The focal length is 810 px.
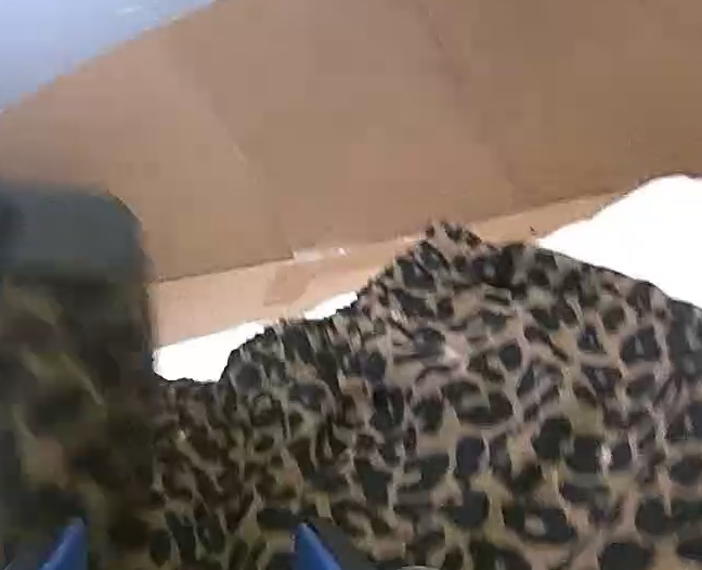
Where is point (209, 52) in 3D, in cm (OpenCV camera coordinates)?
(-10.1, -17.5, 58.7)

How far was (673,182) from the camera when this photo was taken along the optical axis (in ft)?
1.400

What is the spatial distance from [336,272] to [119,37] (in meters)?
0.283

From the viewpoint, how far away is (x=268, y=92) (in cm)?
58.9

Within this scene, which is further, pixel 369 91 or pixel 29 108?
pixel 29 108

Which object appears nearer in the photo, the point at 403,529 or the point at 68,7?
the point at 403,529

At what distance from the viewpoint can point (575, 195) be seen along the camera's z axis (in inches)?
21.10

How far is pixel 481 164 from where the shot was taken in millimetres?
552

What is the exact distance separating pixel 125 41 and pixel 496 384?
1.576 ft

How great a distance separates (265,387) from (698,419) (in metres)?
0.219

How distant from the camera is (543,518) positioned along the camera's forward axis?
0.284 m

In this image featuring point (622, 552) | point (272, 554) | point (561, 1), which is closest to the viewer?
point (622, 552)

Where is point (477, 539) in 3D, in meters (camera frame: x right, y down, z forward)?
(0.048, 0.092, 0.287)

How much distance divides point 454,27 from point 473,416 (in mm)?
263

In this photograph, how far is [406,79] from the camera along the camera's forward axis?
53.5cm

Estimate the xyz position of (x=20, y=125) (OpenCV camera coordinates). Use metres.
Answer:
(-0.311, -0.158, 0.723)

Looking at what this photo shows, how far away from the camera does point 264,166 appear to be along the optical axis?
63.8 centimetres

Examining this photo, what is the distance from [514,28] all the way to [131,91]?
0.326 metres

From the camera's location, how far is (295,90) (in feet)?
1.896

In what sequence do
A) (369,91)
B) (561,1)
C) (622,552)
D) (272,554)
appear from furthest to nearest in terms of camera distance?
(369,91), (561,1), (272,554), (622,552)

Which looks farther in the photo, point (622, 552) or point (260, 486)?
point (260, 486)

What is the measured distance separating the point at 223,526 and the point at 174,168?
392 millimetres

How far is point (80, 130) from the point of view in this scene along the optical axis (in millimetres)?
697
